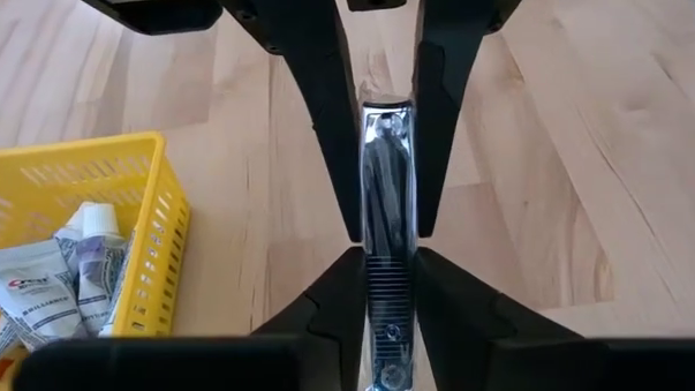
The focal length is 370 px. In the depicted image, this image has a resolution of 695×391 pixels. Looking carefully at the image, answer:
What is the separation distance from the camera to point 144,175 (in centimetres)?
22.0

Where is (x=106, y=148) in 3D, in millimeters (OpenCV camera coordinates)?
(-130, -25, 203)

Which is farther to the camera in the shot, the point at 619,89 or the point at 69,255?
the point at 619,89

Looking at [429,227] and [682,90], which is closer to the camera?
[429,227]

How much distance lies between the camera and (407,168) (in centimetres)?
9.9

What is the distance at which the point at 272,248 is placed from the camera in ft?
0.727

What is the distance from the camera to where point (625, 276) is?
0.617 ft

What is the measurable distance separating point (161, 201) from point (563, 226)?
0.221 m

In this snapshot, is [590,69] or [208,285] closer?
[208,285]

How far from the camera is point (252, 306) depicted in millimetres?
206

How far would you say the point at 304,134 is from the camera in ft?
0.857

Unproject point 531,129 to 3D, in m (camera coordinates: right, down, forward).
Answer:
(0.120, -0.043, 0.240)

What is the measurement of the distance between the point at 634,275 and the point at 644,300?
0.52 inches

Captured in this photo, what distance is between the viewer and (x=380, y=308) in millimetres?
103

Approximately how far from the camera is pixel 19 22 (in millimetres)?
374

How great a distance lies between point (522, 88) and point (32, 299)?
1.019ft

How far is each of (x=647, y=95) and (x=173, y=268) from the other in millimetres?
318

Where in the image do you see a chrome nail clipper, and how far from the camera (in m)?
[386, 188], 0.100 m
